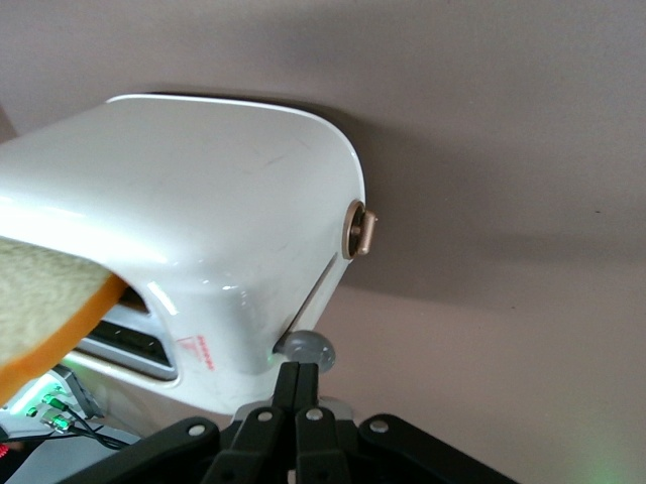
(1) Camera-to-pixel (x=395, y=379) range, in cm? Reply in plain English.
Solution: About 39.6 centimeters from the camera.
(2) toaster button visible? Yes or no?
Solution: Yes
(3) How far do you reckon pixel (x=100, y=102) is from pixel (x=589, y=199), in cm? Reply in plain English.
Solution: Around 37.9 centimeters, point to point.
